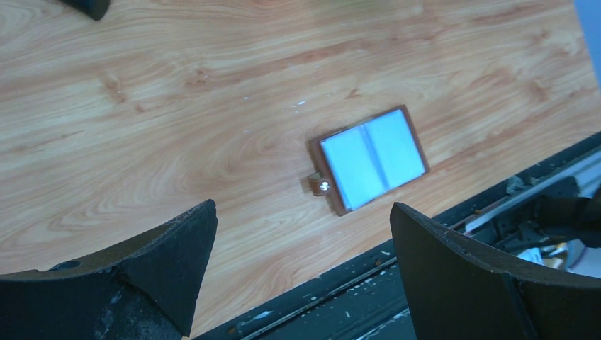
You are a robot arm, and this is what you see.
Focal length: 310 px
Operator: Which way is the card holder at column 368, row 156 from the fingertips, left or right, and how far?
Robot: Right 82 mm
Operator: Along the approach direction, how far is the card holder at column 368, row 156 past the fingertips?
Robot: 190 mm
